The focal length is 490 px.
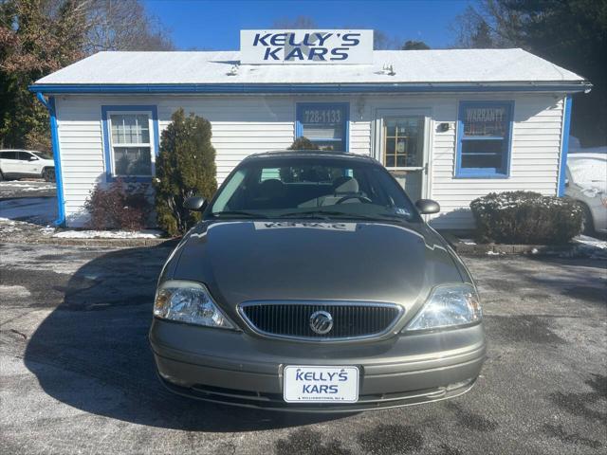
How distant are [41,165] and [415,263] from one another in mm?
24895

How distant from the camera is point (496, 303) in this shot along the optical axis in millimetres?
5480

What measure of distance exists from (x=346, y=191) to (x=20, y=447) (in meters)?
2.82

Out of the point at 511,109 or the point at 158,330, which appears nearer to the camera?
the point at 158,330

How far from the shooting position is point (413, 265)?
2.78 m

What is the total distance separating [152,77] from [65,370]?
750cm

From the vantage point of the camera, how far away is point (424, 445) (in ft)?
9.07

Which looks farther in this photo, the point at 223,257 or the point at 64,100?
the point at 64,100

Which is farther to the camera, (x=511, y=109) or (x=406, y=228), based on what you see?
(x=511, y=109)

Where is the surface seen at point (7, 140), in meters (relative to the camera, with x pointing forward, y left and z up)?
(26.30, 15.82, 4.63)

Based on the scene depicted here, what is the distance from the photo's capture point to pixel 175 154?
8.96m

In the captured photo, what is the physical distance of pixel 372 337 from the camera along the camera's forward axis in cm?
247

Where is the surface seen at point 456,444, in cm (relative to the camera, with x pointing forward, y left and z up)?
(278, -87, -122)

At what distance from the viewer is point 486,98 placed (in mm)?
9391

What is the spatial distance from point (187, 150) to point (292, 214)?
5.87 meters

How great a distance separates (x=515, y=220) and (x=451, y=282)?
20.1ft

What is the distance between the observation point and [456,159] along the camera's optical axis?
9.67m

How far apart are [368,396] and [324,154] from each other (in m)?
2.59

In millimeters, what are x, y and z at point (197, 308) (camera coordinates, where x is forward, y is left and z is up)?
(2605, 559, -429)

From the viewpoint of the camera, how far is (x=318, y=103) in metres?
9.62

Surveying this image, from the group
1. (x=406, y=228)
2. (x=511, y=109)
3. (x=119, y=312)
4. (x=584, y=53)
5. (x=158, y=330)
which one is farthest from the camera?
(x=584, y=53)

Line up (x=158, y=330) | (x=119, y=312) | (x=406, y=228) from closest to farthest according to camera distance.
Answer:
1. (x=158, y=330)
2. (x=406, y=228)
3. (x=119, y=312)

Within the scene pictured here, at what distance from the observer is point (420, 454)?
2672 mm
